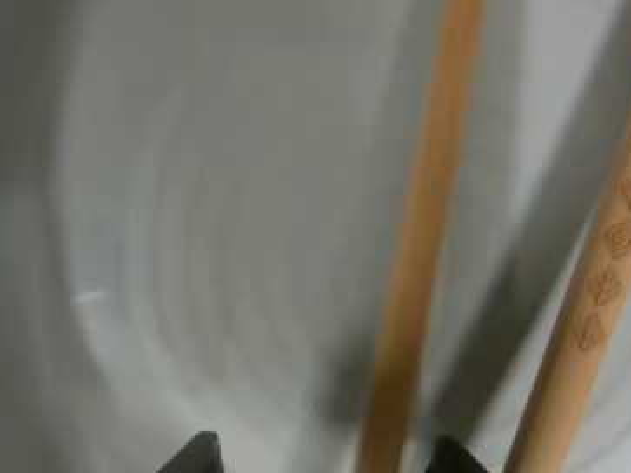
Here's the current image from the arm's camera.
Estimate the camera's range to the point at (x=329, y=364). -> 0.110 m
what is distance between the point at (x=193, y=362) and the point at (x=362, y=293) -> 0.038 m
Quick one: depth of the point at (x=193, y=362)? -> 0.115 m
